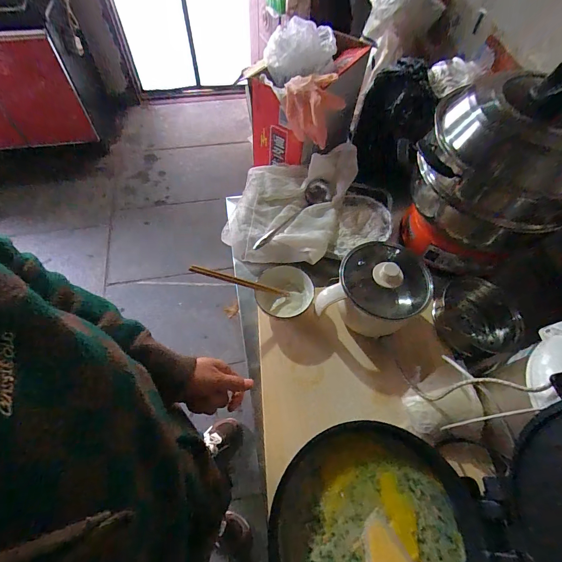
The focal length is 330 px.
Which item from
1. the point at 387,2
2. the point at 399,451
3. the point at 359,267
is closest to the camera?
the point at 399,451

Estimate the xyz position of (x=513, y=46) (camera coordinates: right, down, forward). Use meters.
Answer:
(0.597, -0.602, 0.838)

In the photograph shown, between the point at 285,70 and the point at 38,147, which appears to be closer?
the point at 285,70

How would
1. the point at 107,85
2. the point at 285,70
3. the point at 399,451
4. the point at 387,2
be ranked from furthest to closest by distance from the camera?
1. the point at 107,85
2. the point at 387,2
3. the point at 285,70
4. the point at 399,451

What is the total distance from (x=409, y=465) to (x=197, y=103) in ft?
7.35

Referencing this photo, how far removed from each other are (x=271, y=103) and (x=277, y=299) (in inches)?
18.74

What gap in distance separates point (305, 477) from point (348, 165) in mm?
684

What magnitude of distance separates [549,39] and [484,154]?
0.44 meters

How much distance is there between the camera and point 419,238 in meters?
0.76

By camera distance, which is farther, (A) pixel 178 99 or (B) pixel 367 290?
(A) pixel 178 99

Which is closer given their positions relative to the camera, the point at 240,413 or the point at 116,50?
the point at 240,413

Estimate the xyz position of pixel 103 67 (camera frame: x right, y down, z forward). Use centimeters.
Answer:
(-103.4, -124.3, 190.2)

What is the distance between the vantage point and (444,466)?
1.676ft

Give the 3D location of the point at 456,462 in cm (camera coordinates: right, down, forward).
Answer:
(30.4, 31.5, 56.6)

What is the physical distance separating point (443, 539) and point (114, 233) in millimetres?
1759

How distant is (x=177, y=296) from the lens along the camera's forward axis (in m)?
1.56

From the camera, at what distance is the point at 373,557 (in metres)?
0.46

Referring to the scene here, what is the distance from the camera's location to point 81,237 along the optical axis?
1.71 m

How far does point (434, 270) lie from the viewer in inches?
29.87

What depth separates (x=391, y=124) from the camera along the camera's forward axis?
0.92 meters

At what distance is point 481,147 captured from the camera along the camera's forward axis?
1.963 feet

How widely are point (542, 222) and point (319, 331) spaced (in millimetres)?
448

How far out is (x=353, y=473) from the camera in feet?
1.68
